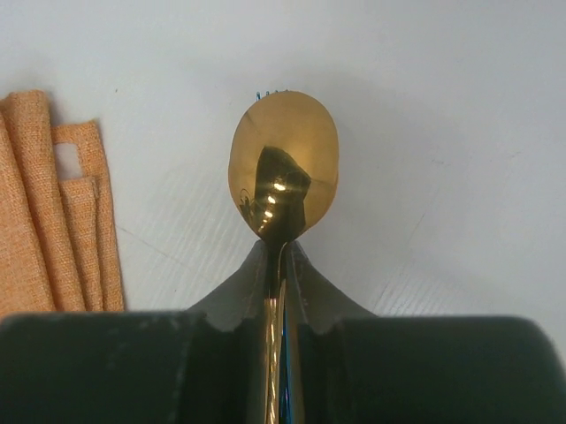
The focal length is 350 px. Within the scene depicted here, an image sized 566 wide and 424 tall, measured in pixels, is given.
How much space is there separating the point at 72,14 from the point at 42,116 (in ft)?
0.265

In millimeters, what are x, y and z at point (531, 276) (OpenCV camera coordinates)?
(126, 31, 174)

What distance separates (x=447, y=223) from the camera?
7.21 inches

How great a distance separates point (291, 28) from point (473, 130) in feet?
0.396

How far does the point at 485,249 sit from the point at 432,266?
28 mm

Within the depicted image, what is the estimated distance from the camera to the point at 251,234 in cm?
20.1

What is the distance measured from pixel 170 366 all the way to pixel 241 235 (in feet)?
0.549

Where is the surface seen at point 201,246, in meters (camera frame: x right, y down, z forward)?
(-0.049, 0.017, 0.206)

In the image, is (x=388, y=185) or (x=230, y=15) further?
(x=230, y=15)

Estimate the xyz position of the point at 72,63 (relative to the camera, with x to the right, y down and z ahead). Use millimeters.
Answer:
(-145, -106, 234)

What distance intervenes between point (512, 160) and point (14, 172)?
28.1 cm

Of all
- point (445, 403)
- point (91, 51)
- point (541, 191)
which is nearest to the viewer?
point (445, 403)

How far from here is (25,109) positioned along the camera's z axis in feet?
0.710

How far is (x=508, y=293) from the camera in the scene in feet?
0.575

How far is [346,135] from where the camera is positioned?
19.6 centimetres

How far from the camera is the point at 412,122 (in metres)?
0.191

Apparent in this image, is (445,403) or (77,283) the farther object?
(77,283)

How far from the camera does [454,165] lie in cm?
18.5

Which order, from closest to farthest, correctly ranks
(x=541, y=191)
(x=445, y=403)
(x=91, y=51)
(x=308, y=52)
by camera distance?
1. (x=445, y=403)
2. (x=541, y=191)
3. (x=308, y=52)
4. (x=91, y=51)

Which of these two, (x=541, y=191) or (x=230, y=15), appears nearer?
(x=541, y=191)

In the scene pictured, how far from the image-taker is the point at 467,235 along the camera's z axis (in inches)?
7.12

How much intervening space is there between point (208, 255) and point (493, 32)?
0.203 m

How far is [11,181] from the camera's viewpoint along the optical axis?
0.202m
